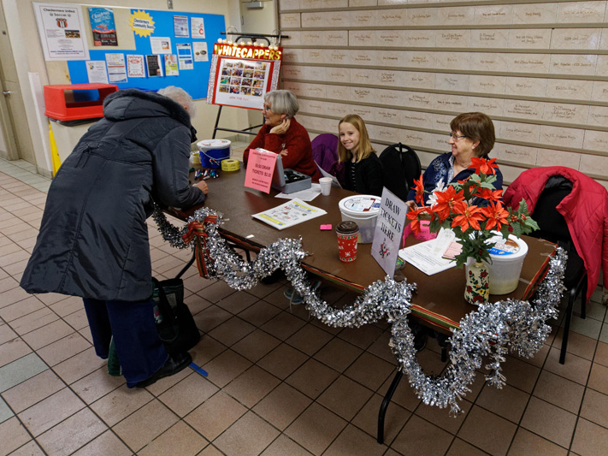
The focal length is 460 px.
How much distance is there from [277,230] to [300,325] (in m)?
0.98

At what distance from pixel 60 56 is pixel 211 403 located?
16.9 feet

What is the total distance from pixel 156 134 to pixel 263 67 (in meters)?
2.76

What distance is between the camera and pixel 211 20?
23.8 ft

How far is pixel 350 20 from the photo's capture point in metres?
4.00

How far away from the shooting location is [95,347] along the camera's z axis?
107 inches

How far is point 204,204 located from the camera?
2.73 metres

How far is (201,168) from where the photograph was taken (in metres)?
3.50

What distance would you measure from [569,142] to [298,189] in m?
1.87

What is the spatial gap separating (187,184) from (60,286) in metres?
0.80

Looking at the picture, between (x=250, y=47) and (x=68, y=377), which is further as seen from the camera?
(x=250, y=47)

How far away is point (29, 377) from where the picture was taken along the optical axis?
264 centimetres

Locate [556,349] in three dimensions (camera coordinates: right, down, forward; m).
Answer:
(1.49, 0.72, 2.78)

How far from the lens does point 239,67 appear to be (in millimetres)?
5174

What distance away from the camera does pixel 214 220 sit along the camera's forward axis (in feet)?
8.01

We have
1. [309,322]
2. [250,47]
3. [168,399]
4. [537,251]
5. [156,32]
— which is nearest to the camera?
[537,251]

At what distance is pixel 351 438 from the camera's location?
2.20 metres

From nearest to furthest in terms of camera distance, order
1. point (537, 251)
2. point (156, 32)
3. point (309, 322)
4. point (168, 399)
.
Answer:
point (537, 251)
point (168, 399)
point (309, 322)
point (156, 32)

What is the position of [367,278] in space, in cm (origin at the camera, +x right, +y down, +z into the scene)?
(26, 20, 188)

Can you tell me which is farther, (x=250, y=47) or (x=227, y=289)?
(x=250, y=47)

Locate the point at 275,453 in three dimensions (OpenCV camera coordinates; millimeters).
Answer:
(-131, 1040, 2120)

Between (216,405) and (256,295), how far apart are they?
3.71ft
